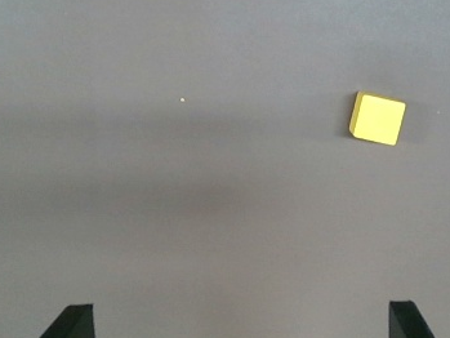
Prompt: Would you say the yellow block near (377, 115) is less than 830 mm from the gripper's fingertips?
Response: yes

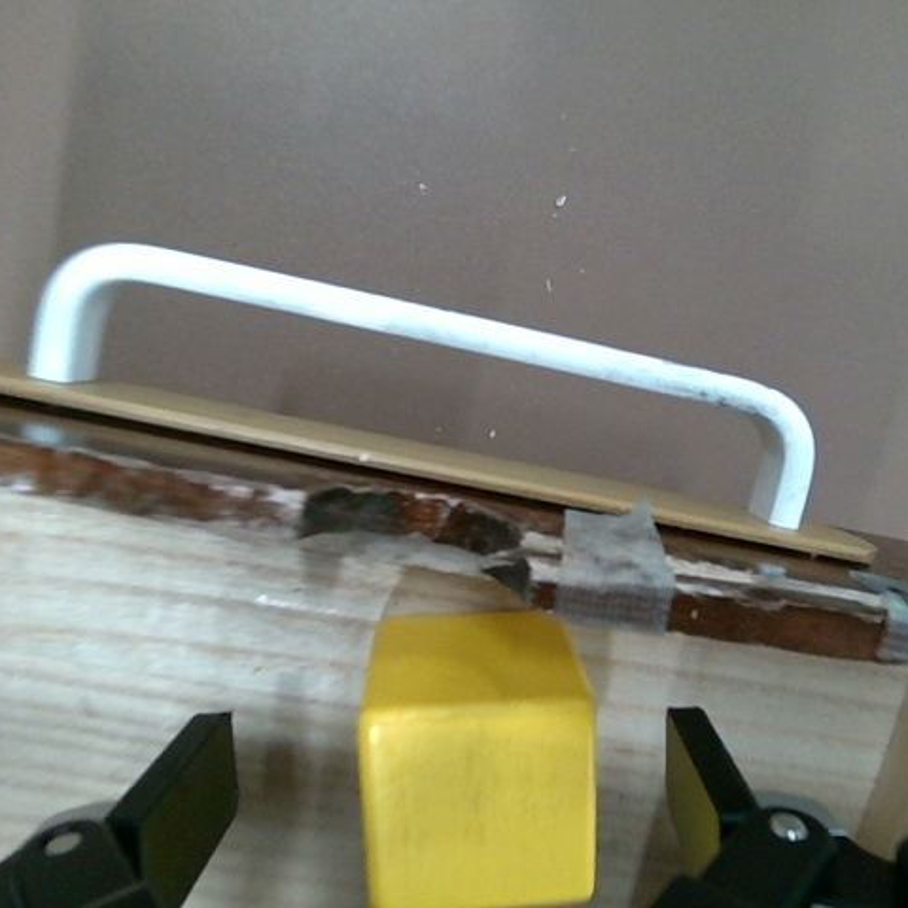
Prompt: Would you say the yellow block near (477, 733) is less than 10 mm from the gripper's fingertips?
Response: no

